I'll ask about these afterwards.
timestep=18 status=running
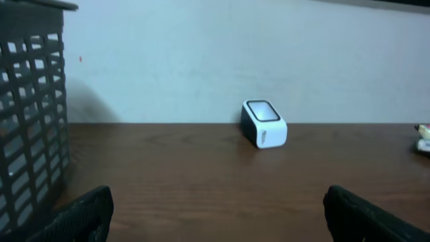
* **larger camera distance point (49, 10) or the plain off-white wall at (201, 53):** The plain off-white wall at (201, 53)
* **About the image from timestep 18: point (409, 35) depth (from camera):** 65.4 centimetres
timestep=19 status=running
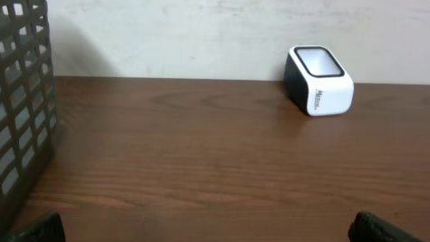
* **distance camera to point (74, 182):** 34.1 centimetres
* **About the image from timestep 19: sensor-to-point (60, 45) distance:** 56.6 centimetres
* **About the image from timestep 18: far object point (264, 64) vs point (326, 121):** Point (326, 121)
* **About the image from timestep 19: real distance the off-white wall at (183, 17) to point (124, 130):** 25.4 centimetres
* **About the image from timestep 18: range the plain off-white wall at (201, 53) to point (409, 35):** 63.3 centimetres
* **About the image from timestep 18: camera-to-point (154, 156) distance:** 47.6 centimetres
